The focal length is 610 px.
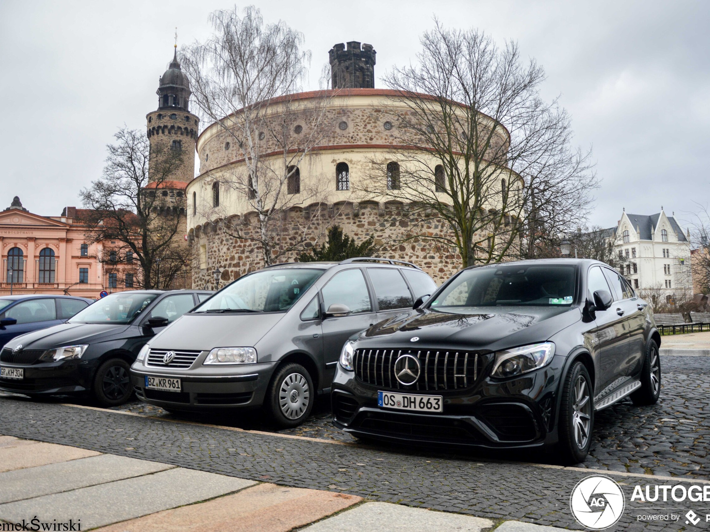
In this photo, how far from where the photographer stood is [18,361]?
8.05m

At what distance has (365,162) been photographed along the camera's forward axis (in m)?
30.8

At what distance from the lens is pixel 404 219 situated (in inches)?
1221

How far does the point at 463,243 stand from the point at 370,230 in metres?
9.19

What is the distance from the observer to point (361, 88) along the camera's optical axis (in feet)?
144

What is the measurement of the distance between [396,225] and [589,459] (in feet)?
87.7

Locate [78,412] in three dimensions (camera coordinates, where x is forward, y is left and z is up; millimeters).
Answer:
(7124, 3184, -1688)

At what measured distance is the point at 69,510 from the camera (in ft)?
11.1

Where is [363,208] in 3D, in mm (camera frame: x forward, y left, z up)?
(31343, -452, 2938)

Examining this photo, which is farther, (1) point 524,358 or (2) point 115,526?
(1) point 524,358

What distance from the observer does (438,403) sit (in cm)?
442

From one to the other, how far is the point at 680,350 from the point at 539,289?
29.5 feet

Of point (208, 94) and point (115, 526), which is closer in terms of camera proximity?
point (115, 526)

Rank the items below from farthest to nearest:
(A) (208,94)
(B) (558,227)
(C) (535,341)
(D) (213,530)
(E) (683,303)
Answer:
(E) (683,303) > (A) (208,94) > (B) (558,227) > (C) (535,341) > (D) (213,530)

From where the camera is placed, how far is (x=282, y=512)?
128 inches

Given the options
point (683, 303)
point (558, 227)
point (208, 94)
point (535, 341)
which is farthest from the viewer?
point (683, 303)

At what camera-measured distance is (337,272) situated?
7329 mm

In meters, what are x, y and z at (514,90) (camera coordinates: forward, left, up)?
(22.27, -5.86, 6.45)

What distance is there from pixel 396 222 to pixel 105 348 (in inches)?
946

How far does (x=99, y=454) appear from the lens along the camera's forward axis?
4.79 meters

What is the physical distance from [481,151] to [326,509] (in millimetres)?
21145

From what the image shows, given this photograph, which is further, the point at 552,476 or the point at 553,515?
the point at 552,476

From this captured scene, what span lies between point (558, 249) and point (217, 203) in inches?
762
